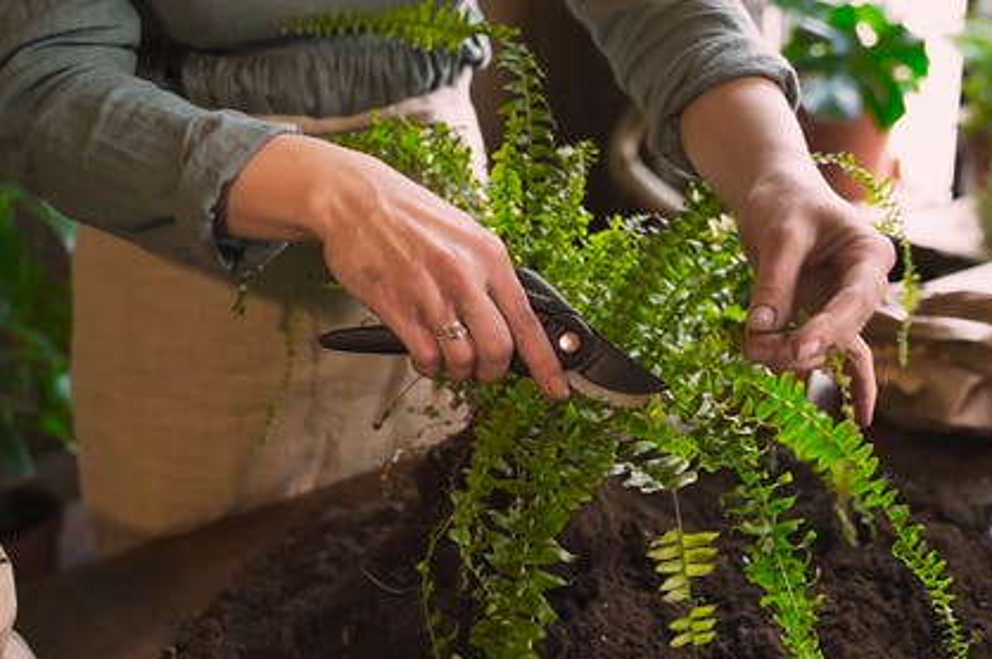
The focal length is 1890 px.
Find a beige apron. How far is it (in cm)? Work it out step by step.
Location: (233, 380)
Edge pixels: (81, 470), (480, 152)
Apparent span = √((480 − 81)² + (470 − 152)²) = 510 px
Actual span ≈ 35.2 cm
Distance = focal length × actual span / apparent span = 1890 × 35.2 / 510 = 130.4 cm
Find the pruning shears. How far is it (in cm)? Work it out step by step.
Location: (563, 335)
Edge pixels: (321, 335), (665, 385)
Apparent span = √((665 − 321)² + (385 − 335)²) = 348 px
Actual span ≈ 17.3 cm
Distance = focal length × actual span / apparent span = 1890 × 17.3 / 348 = 94.0 cm
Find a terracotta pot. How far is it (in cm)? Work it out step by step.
Location: (855, 145)
Edge pixels: (800, 112), (888, 176)
Apparent span = √((888 − 800)² + (176 − 112)²) = 109 px
Actual span ≈ 10.7 cm
Distance = focal length × actual span / apparent span = 1890 × 10.7 / 109 = 185.5 cm
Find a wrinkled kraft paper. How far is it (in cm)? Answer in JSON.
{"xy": [978, 366], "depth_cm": 130.3}
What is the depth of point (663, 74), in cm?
116.4
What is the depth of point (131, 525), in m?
1.369
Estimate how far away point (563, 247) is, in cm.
104.0
